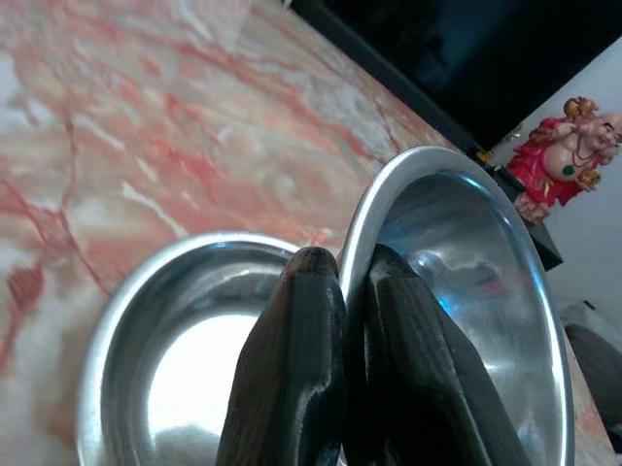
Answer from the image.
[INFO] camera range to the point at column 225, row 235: 22.1cm
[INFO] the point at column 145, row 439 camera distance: 16.6cm
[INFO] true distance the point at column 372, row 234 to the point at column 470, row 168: 7.1cm
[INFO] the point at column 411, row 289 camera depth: 7.2cm
